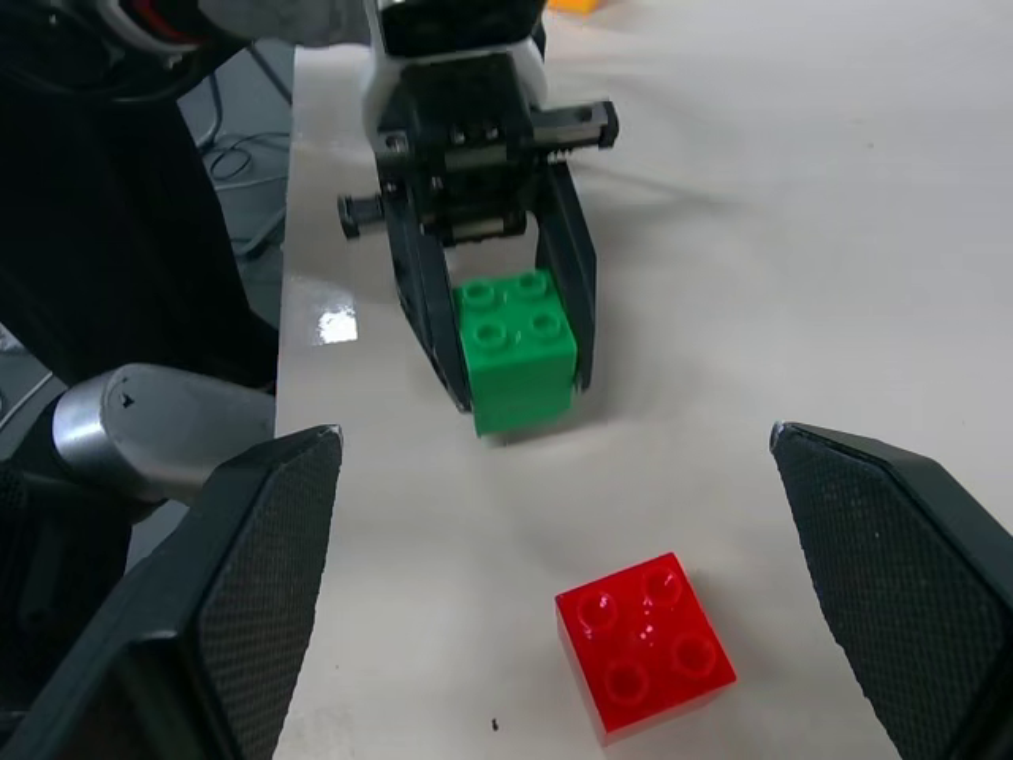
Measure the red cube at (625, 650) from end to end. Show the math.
Real size ≈ 3.1 cm
Opposite edges: (576, 672), (706, 616)
Size in pixels = sqrt((706 - 576)^2 + (672 - 616)^2) = 142 px
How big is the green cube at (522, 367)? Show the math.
Real size ≈ 4.6 cm
Opposite edges: (508, 277), (532, 427)
Size in pixels = sqrt((532 - 508)^2 + (427 - 277)^2) = 152 px
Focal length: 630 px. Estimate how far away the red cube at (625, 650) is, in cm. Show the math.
Depth = focal length * real size / size in pixels = 630 * 3.1 / 142 = 13.8 cm
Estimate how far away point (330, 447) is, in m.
0.094
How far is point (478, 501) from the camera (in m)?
0.193
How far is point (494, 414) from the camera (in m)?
0.183
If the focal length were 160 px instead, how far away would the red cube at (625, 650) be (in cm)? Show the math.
Depth = focal length * real size / size in pixels = 160 * 3.1 / 142 = 3.5 cm
